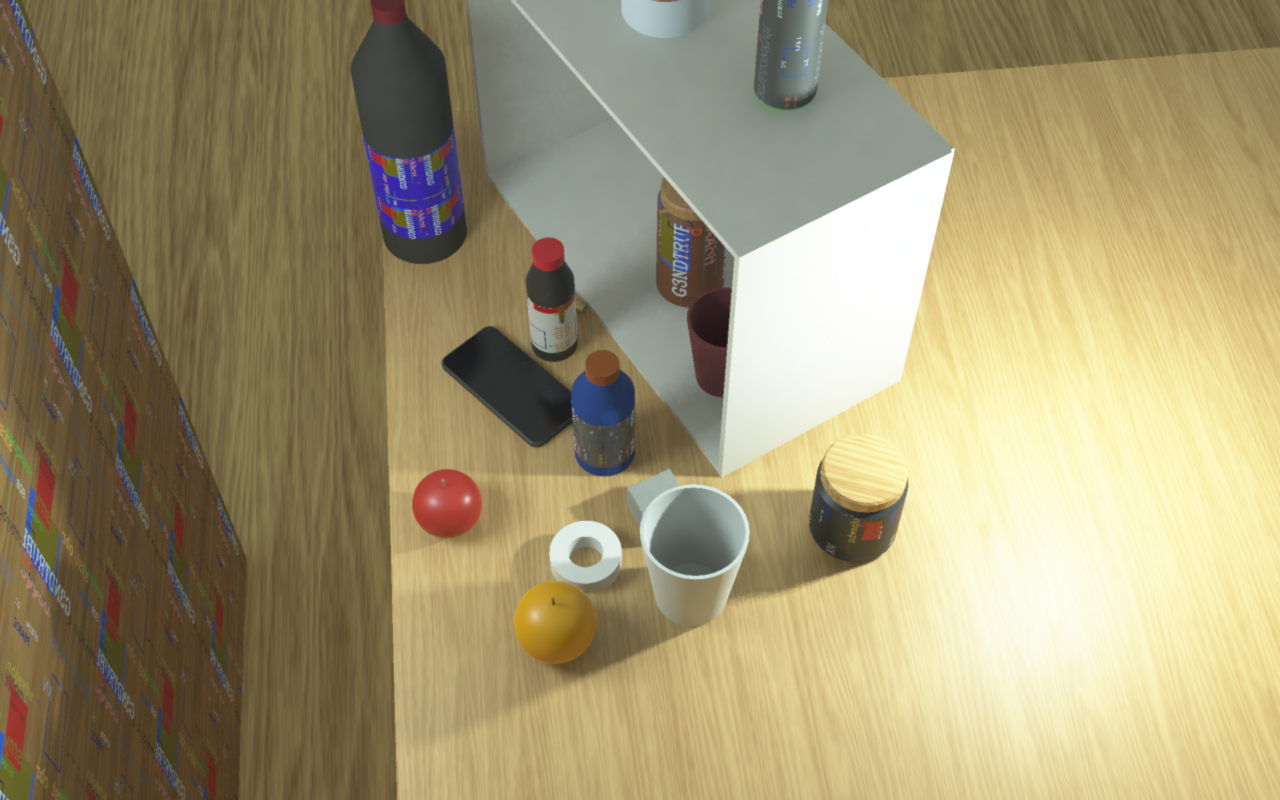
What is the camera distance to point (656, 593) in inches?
54.29

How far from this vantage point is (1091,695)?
1363mm

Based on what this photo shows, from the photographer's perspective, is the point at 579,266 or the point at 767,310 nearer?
the point at 767,310

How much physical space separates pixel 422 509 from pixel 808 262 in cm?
41.0

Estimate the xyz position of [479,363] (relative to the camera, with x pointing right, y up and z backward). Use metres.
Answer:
(-0.157, 0.036, -1.556)

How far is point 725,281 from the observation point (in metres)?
1.619

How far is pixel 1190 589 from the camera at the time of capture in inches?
56.03

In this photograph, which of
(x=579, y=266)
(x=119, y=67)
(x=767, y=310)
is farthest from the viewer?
(x=119, y=67)

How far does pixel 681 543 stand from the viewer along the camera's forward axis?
1.409 metres

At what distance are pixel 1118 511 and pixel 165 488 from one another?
46.50 inches

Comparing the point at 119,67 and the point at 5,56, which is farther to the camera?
the point at 119,67

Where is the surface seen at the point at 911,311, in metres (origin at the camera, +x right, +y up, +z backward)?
(0.250, 0.082, -1.462)

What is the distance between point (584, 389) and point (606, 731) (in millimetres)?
298

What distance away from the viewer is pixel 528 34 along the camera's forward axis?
1586mm

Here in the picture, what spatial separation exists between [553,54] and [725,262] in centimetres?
28.2

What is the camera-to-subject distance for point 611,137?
1737mm

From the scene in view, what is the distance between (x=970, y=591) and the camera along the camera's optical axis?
1421 mm
